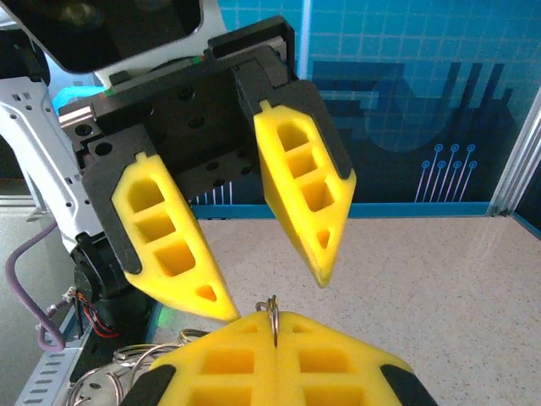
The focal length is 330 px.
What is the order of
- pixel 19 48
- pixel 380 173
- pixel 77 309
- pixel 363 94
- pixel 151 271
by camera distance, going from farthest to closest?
pixel 380 173
pixel 363 94
pixel 77 309
pixel 19 48
pixel 151 271

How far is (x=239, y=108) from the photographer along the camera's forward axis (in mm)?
137

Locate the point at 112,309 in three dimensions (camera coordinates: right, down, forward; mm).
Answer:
(-195, 127, 402)

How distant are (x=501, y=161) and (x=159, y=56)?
82.8 cm

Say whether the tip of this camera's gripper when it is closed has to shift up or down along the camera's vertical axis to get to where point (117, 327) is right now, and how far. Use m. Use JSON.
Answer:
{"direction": "down", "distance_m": 0.121}

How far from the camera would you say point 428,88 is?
64.1 centimetres

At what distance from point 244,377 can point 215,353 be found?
1.3 cm

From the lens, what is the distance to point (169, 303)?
105 mm

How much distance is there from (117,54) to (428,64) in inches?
25.93

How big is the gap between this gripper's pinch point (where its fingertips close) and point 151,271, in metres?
0.04

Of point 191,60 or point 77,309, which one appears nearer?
point 191,60

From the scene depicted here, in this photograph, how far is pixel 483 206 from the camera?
0.78 metres

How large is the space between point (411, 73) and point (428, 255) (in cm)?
34.5

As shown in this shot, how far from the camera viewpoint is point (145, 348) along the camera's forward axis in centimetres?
41.3

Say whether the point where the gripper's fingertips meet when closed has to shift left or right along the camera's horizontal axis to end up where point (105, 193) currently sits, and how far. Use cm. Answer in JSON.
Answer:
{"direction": "left", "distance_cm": 5.6}

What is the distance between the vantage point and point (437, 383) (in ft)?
1.29

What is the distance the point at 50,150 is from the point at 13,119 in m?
0.04

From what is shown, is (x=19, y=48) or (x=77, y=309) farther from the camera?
(x=77, y=309)

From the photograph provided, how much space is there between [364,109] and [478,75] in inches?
8.83

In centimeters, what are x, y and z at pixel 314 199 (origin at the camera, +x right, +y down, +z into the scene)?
(1.5, -0.3, 11.9)

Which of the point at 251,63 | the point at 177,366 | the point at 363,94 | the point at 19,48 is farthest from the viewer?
the point at 363,94

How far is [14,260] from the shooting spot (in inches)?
12.60

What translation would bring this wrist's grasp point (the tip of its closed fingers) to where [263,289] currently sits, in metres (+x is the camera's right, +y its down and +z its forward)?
(-0.015, 0.095, 0.422)

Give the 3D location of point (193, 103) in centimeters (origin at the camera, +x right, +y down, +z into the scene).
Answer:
(-3.0, -4.0, 12.8)

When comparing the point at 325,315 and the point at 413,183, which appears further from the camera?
the point at 413,183

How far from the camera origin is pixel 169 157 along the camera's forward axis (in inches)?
5.69

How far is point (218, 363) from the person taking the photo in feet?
0.24
